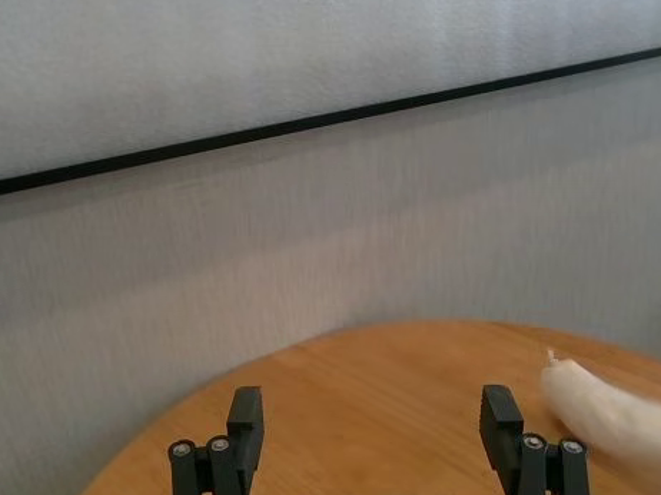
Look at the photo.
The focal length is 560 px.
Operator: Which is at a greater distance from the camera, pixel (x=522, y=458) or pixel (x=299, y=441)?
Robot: pixel (x=299, y=441)
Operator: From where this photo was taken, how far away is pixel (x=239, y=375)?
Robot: about 23.1 in
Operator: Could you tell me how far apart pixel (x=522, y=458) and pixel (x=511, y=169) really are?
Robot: about 24.1 in
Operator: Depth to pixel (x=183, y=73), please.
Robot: about 18.2 in
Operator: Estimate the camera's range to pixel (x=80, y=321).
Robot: about 20.0 in
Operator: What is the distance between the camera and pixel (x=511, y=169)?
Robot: about 27.6 in
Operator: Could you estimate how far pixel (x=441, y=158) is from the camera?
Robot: about 25.3 in
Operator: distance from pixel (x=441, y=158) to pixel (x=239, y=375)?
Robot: about 12.9 in
